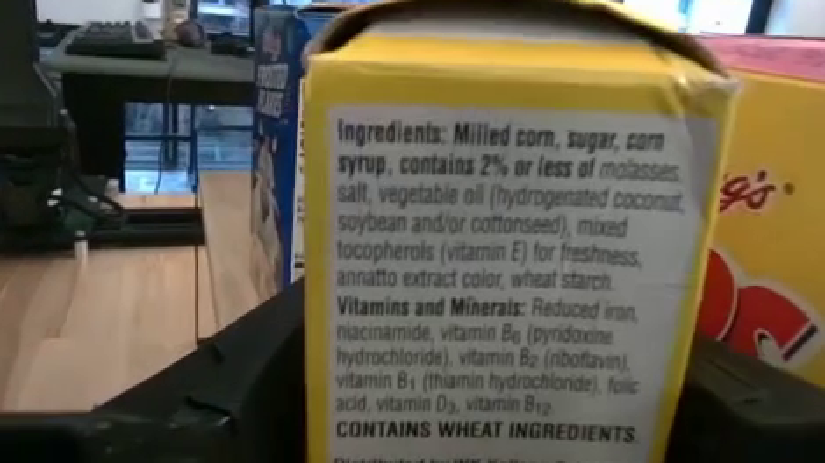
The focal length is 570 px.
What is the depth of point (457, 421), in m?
0.07
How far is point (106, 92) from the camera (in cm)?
91.4
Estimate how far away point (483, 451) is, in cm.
6.8
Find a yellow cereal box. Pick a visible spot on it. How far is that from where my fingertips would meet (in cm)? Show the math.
Where the fingertips would meet: pixel (448, 292), depth ≈ 10.9 cm
Yellow cereal box: pixel (497, 283), depth ≈ 6.2 cm
Forward = object depth - fingertip depth = 6.2 - 10.9 = -4.7 cm
Right of the fingertips ≈ 0.1 cm
Down from the fingertips ≈ -0.9 cm
Straight-line distance = √(forward² + right² + down²) = √((-4.7)² + 0.1² + (-0.9)²) = 4.8 cm
